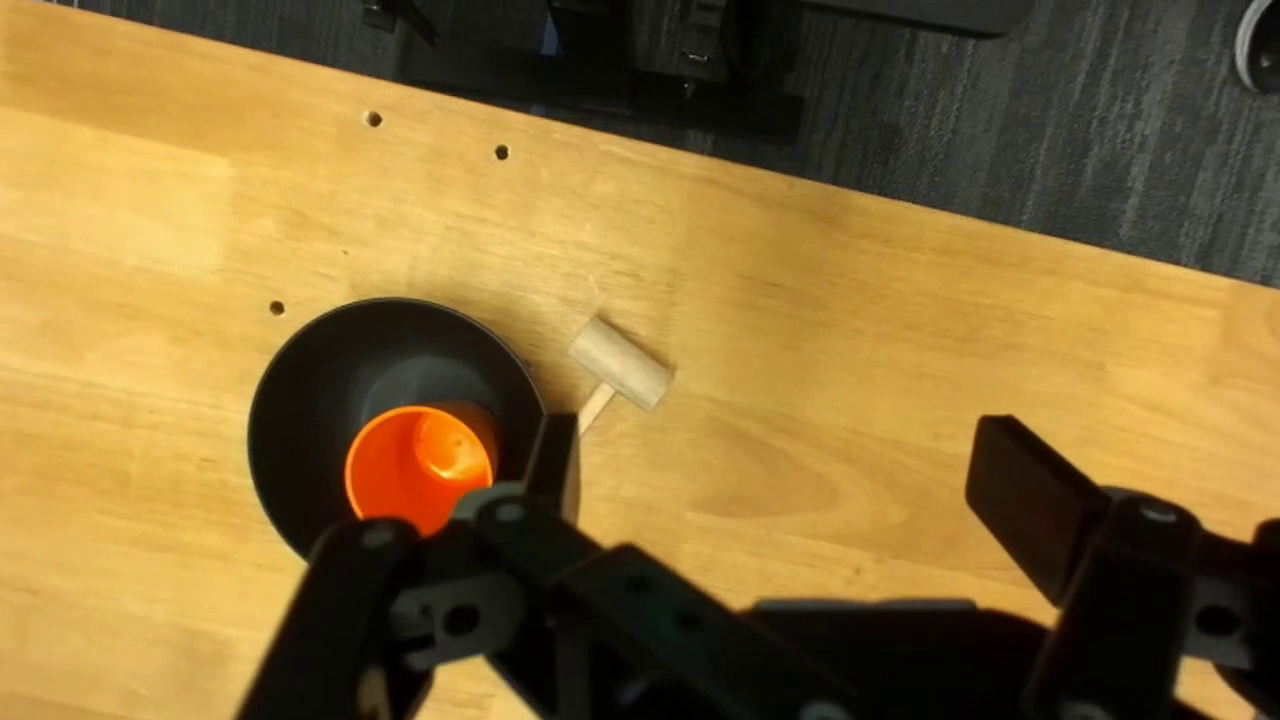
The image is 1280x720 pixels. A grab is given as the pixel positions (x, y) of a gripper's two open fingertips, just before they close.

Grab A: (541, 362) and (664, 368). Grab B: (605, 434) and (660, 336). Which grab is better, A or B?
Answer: B

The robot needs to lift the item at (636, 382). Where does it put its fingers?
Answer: [[579, 417], [646, 328]]

